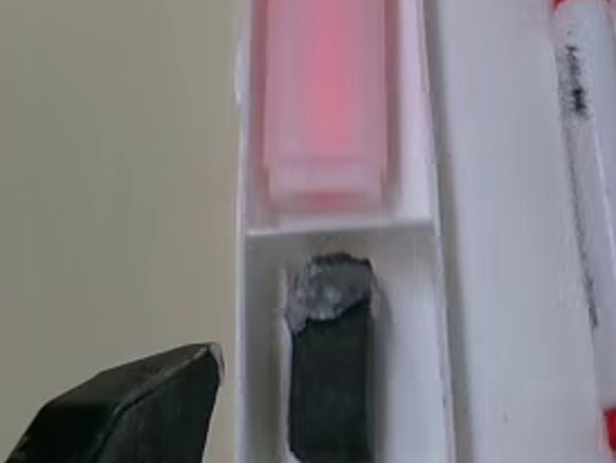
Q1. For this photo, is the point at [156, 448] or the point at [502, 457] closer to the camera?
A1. point at [156, 448]

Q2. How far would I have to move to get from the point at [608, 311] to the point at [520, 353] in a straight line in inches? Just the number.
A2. 0.7

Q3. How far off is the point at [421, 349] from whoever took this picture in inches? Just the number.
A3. 6.7

